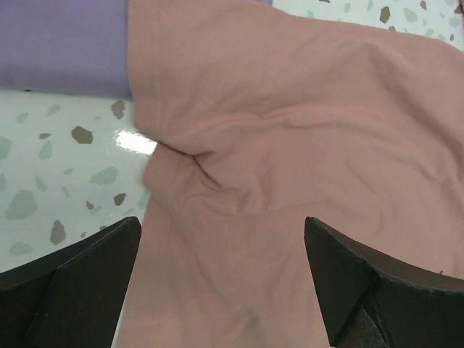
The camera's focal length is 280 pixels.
Query: If someone blew on the lavender t-shirt @ x=63, y=46 from the side facing the middle of the photo, which way would it drift in the image, right or left?
Result: left
Query: Should a centred tool travel away from or towards the right side of the frame to grab the lavender t-shirt @ x=63, y=46?
Result: away from
